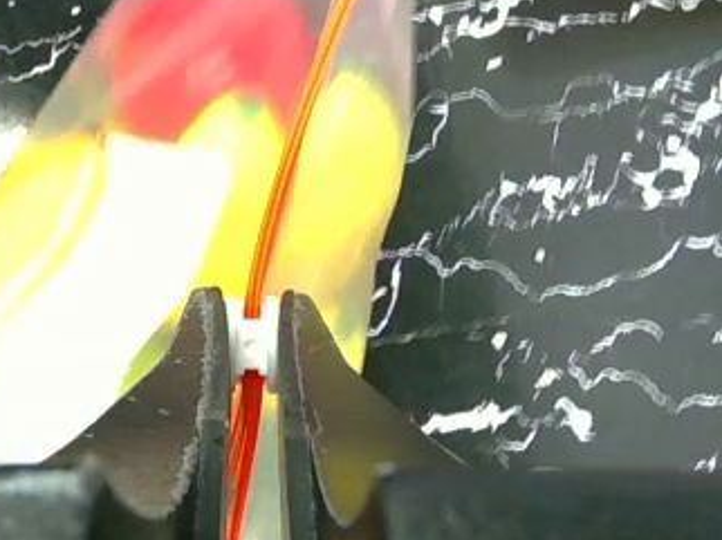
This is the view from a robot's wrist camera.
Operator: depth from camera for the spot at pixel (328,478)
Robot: 3.0in
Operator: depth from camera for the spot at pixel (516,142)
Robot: 18.0in
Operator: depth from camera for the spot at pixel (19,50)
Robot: 15.4in
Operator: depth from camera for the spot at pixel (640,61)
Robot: 19.2in
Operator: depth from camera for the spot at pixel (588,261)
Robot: 18.1in
